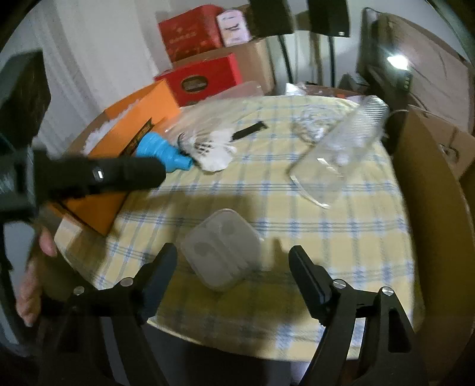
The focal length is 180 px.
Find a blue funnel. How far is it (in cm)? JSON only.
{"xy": [160, 151], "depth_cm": 22.4}
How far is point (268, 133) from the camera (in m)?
0.251
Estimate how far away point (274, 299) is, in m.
0.123
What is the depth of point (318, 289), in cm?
6.7
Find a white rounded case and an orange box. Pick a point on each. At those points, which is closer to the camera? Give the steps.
White rounded case: pixel (221, 246), depth ≈ 15.2 cm
Orange box: pixel (134, 119), depth ≈ 22.7 cm
Depths: 15.2 < 22.7
Answer: white rounded case
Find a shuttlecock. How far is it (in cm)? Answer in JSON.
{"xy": [208, 148], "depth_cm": 21.8}
